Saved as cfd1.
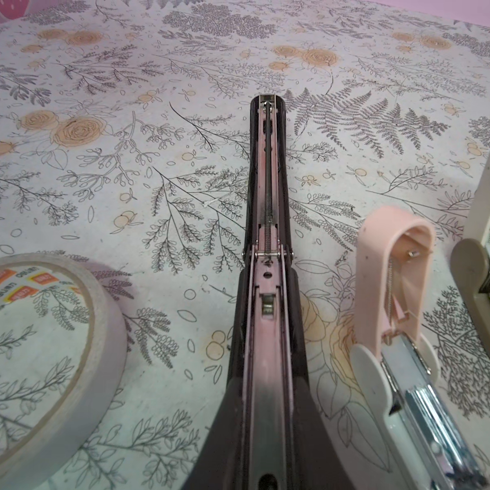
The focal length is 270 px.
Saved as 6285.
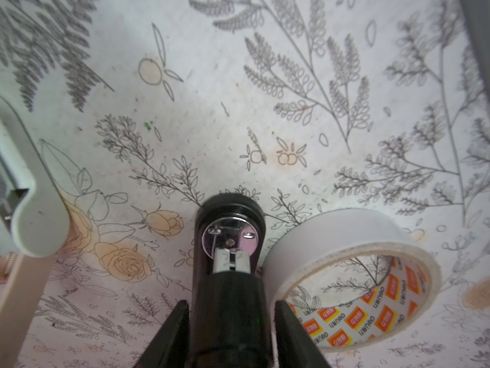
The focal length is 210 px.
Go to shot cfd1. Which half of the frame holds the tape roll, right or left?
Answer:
left
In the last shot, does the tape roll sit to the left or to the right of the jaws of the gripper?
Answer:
right
